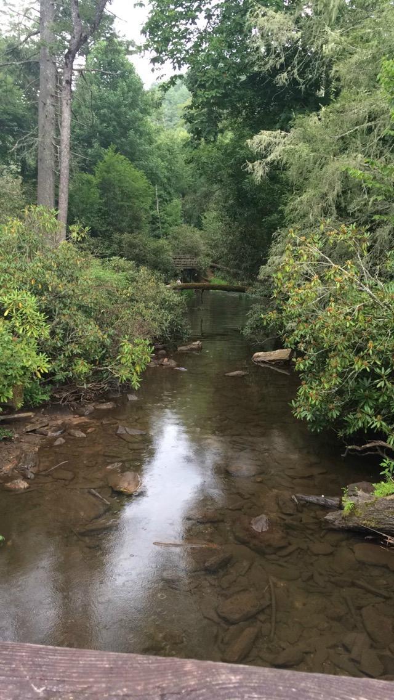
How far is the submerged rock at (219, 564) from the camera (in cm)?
508.6
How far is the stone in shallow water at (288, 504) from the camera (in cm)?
627.7
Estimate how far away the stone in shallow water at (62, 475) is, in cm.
689.5
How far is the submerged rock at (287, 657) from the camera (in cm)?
383.6
